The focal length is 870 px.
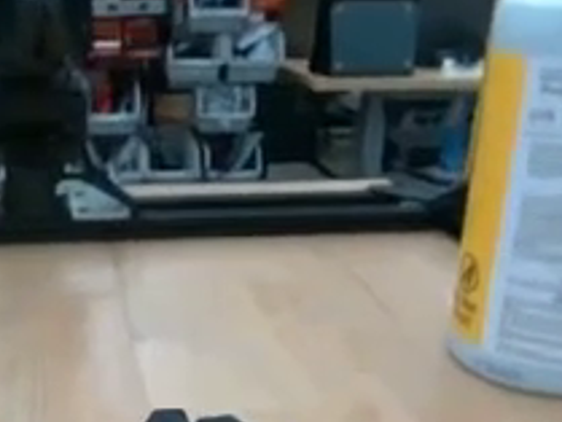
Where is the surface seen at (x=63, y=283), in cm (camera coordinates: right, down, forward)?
(-16.5, 5.4, 64.5)

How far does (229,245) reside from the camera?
2.469 feet

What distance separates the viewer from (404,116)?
2.868 metres

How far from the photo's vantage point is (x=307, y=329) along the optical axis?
0.596 metres

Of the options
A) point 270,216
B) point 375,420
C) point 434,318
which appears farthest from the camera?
point 270,216

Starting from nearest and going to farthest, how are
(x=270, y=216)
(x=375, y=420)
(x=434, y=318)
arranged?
1. (x=375, y=420)
2. (x=434, y=318)
3. (x=270, y=216)

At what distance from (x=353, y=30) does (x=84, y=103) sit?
5.447 ft

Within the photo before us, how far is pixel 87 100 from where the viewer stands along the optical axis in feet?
2.390

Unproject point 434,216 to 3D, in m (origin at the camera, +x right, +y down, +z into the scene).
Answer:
(0.132, 0.007, 0.830)

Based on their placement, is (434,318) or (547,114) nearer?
(547,114)

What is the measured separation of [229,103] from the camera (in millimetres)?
2365

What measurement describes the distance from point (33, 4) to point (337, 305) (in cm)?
29.5

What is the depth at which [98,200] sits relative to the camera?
777 mm

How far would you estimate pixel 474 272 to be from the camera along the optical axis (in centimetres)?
54.2

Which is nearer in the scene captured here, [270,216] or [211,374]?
[211,374]

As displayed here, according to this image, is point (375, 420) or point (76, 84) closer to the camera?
point (375, 420)

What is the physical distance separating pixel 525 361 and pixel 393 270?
205mm

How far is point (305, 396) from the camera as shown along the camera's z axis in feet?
1.663

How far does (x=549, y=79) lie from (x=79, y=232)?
0.407 metres

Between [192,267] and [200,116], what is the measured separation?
1.691 metres

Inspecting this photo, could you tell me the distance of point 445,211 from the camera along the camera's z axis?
0.831 m

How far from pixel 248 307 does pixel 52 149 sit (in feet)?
0.748

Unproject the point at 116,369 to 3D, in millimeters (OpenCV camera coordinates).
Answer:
(-99, 96, 515)
